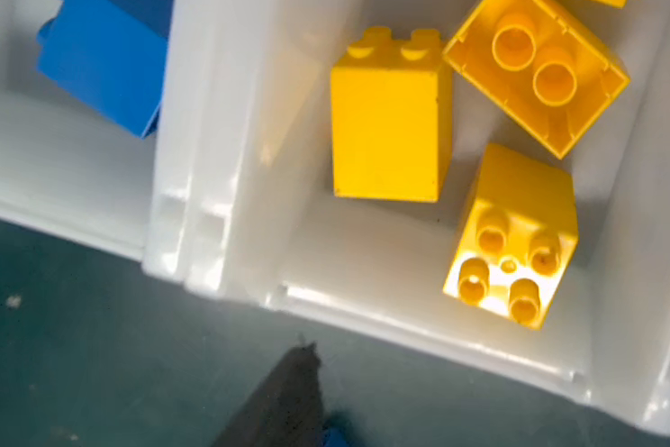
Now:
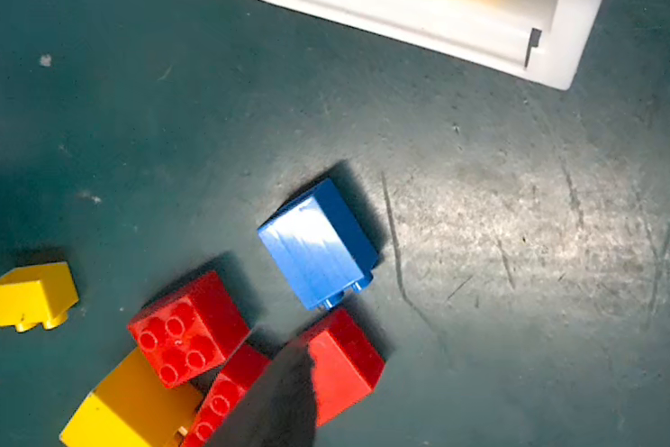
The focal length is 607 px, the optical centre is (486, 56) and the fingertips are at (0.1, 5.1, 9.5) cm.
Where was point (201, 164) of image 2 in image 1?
[195, 410]
